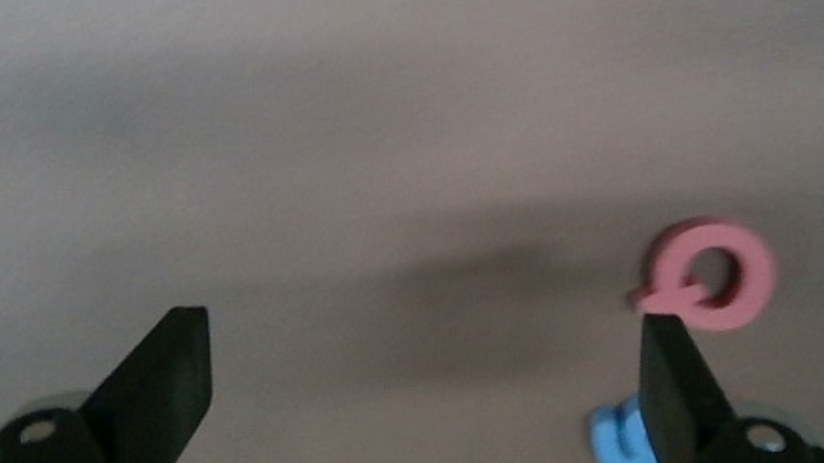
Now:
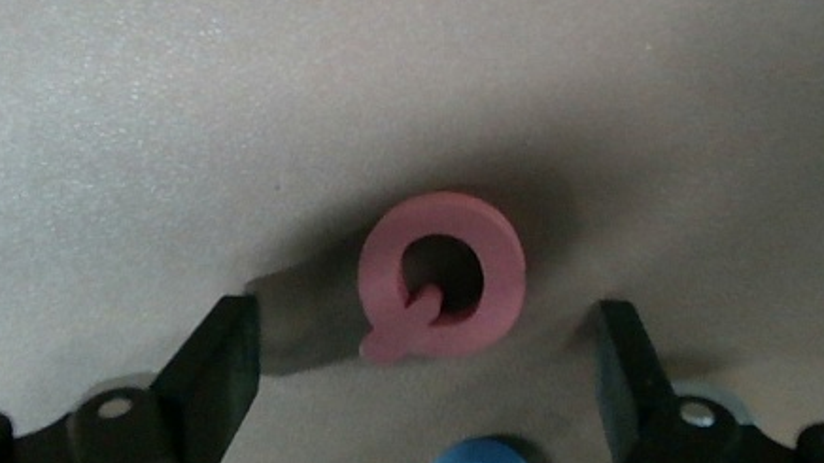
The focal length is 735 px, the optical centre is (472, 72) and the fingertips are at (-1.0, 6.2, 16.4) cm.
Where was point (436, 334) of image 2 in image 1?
[698, 311]
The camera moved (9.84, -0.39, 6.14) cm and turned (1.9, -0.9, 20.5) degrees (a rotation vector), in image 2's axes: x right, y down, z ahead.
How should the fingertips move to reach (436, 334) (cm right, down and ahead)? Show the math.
In image 1: (698, 311)
Lens distortion: small
Without the rotation = (698, 311) rotated by (-1.9, 0.9, -20.5) degrees = (788, 241)
Shift in x = 788 - 436 = 352 px
Pixels from centre = 788 - 472 = 316 px
Depth = (focal length * move right - pixels from centre * move ahead) / shift = (735 * 9.84 - 316 * 6.14) / 352 = (7232.4 - 1940.24) / 352 = 5292.16 / 352 = 15.0 cm
Right of the camera = (x - centre x) * depth / focal length = (436 - 472) * 15.0 / 735 = -0.7 cm
Down from the camera = (y - centre y) * depth / focal length = (334 - 72) * 15.0 / 735 = 5.3 cm
Offset = (right, down, depth) - fingertips = (-0.7, 5.3, 15.0) - (-1.0, 6.2, 16.4) = (0.3, -0.9, -1.4) cm
If I closed now, would that point be between the fingertips? yes
